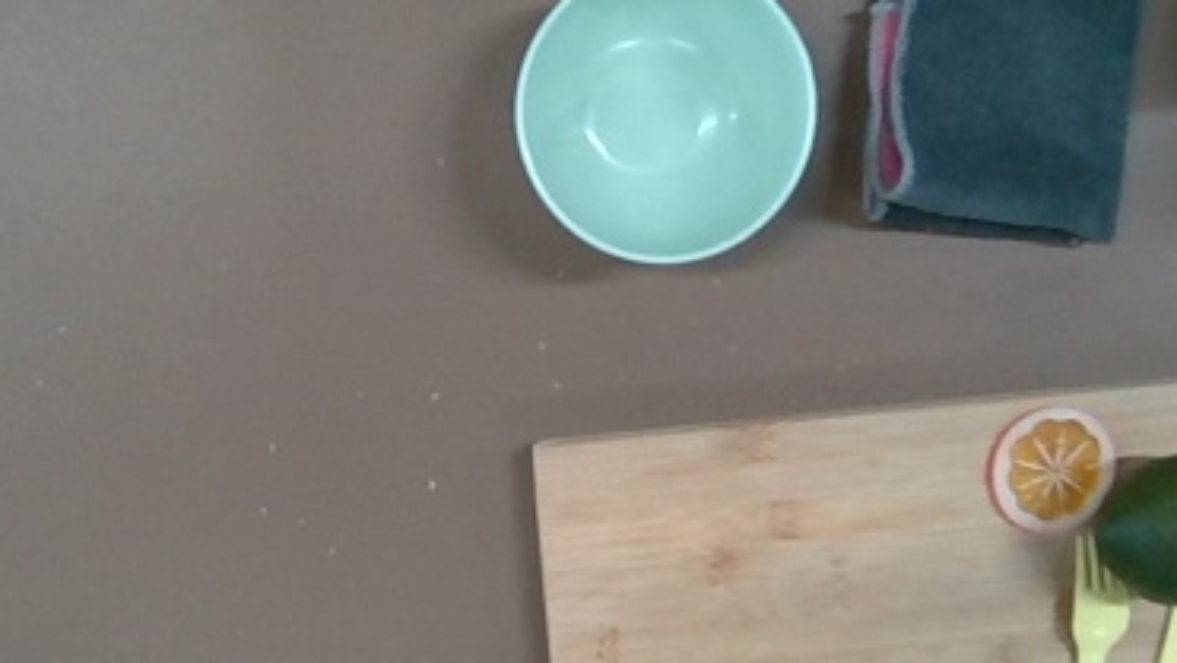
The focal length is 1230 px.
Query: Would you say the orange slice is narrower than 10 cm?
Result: Yes.
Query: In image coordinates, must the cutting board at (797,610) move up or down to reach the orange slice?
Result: Up.
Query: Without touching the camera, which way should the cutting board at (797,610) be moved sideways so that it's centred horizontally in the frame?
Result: Left.
